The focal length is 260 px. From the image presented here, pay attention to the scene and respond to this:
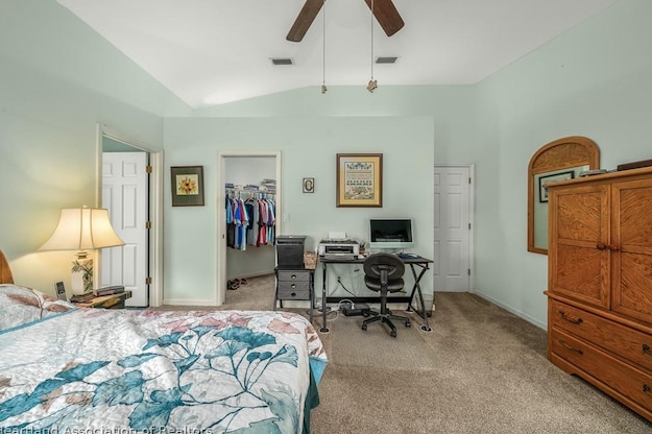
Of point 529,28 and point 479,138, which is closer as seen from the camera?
point 529,28

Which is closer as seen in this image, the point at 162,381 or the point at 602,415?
the point at 162,381

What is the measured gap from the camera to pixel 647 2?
2.00m

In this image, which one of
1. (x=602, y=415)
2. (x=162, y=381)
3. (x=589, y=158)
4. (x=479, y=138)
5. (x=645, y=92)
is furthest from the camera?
(x=479, y=138)

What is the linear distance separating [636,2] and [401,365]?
345cm

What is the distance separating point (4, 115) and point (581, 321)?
4207mm

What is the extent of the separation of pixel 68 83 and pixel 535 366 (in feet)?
14.6

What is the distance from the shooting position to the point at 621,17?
216cm

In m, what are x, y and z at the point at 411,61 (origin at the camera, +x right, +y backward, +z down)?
(1.09, -3.30, -2.00)

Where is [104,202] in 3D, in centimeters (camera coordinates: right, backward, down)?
(-271, -312, -17)

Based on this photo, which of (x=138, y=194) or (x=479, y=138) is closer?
(x=138, y=194)

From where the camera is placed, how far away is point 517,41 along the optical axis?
112 inches

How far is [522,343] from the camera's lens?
2409 mm

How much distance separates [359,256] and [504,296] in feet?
6.53

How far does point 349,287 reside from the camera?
11.2 ft

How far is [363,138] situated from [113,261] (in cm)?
353

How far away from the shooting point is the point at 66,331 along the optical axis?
3.65 ft

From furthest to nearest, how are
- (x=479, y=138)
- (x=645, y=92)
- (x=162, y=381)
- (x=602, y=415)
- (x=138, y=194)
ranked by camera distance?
1. (x=479, y=138)
2. (x=138, y=194)
3. (x=645, y=92)
4. (x=602, y=415)
5. (x=162, y=381)

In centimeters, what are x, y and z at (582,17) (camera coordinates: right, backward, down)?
(240, -242, -187)

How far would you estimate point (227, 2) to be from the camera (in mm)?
2237

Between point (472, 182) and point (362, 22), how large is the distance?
2653 mm

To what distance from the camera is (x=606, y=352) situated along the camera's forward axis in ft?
5.54

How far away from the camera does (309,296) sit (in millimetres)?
2908
